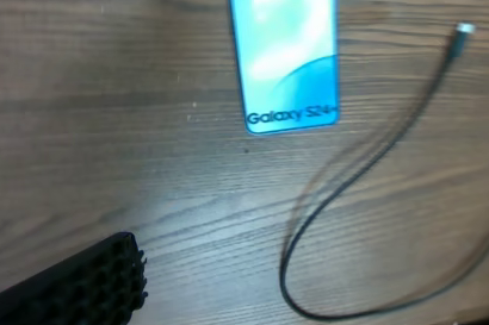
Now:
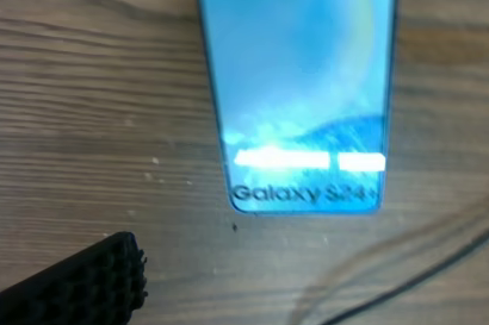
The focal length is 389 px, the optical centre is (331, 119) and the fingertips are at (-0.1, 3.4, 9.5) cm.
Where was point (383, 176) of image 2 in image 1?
[338, 96]
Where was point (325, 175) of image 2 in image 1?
[304, 99]
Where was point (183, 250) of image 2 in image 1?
[210, 176]
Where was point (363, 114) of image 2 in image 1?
[323, 56]
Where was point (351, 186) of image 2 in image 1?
[320, 105]
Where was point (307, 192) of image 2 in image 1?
[294, 112]
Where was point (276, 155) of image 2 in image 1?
[274, 88]
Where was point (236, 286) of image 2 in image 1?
[248, 203]
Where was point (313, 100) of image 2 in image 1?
[295, 49]
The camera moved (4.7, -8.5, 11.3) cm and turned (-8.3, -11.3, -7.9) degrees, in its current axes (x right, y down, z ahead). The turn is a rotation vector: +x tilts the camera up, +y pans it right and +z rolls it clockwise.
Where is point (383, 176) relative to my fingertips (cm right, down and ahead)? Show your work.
Match in image 1: (338, 96)
Lens distortion: small
With the camera's turn undone = (338, 96) rotated by (8.3, 11.3, 7.9) degrees = (424, 44)
Disparity in y = 44 - 176 = -132 px
Pixels from centre = 44 - 119 = -75 px
Depth = (focal length × move down - pixels from centre × move ahead) / disparity = (389 × (-8.5) - (-75) × 11.3) / (-132) = (-3306.5 - (-847.5)) / (-132) = -2459 / (-132) = 18.6 cm
Right of the camera = (x - centre x) × depth / focal length = (383 - 331) × 18.6 / 389 = 2.5 cm
Down from the camera = (y - centre y) × depth / focal length = (176 - 119) × 18.6 / 389 = 2.7 cm
From the fingertips = (right, down, depth) - fingertips = (2.5, 2.7, 18.6) - (-0.1, 3.4, 9.5) = (2.6, -0.7, 9.1) cm
If I closed now, would that point be between the fingertips? no
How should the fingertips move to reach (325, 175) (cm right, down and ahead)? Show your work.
Match in image 1: (304, 99)
Lens distortion: small
With the camera's turn undone = (304, 99) rotated by (8.3, 11.3, 7.9) degrees = (388, 43)
Disparity in y = 43 - 175 = -132 px
Pixels from centre = 43 - 119 = -76 px
Depth = (focal length × move down - pixels from centre × move ahead) / disparity = (389 × (-8.5) - (-76) × 11.3) / (-132) = (-3306.5 - (-858.8)) / (-132) = -2447.7 / (-132) = 18.5 cm
Right of the camera = (x - centre x) × depth / focal length = (325 - 331) × 18.5 / 389 = -0.3 cm
Down from the camera = (y - centre y) × depth / focal length = (175 - 119) × 18.5 / 389 = 2.7 cm
From the fingertips = (right, down, depth) - fingertips = (-0.3, 2.7, 18.5) - (-0.1, 3.4, 9.5) = (-0.2, -0.7, 9.0) cm
If I closed now, would that point be between the fingertips? no
